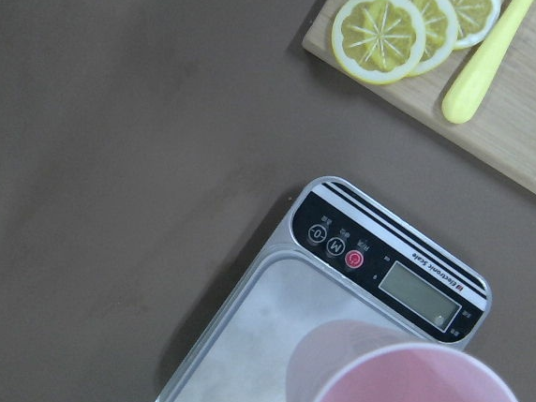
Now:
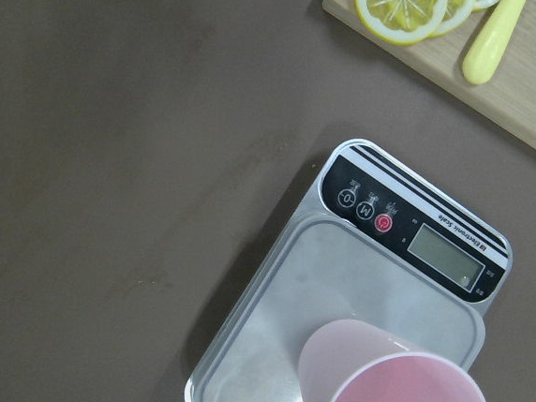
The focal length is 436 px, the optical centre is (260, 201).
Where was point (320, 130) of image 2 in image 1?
[297, 165]
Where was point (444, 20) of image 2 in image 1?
[422, 60]
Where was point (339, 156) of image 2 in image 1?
[311, 193]
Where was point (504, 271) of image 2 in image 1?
[482, 312]
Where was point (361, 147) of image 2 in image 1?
[333, 184]
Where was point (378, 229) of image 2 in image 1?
[348, 265]
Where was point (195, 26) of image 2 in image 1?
[179, 64]
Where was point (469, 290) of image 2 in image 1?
[444, 330]
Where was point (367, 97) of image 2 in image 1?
[346, 133]
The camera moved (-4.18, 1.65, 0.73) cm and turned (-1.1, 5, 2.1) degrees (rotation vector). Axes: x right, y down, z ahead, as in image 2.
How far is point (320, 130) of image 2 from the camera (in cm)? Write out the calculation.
In image 1: (297, 165)
Lens distortion: small
With the camera's turn undone = (297, 165) rotated by (1.1, -5, -2.1) degrees = (257, 156)
Shift in x = 257 - 320 = -63 px
Pixels from centre = 257 - 260 = -3 px
Depth = (focal length * move right - pixels from centre * move ahead) / shift = (436 * (-4.18) - (-3) * 0.73) / (-63) = (-1822.48 - (-2.19)) / (-63) = -1820.29 / (-63) = 28.9 cm
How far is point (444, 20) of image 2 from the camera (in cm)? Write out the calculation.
In image 1: (422, 60)
Lens distortion: small
With the camera's turn undone = (422, 60) rotated by (1.1, -5, -2.1) degrees = (376, 50)
Shift in x = 376 - 444 = -68 px
Pixels from centre = 376 - 260 = 116 px
Depth = (focal length * move right - pixels from centre * move ahead) / shift = (436 * (-4.18) - 116 * 0.73) / (-68) = (-1822.48 - 84.68) / (-68) = -1907.16 / (-68) = 28.0 cm
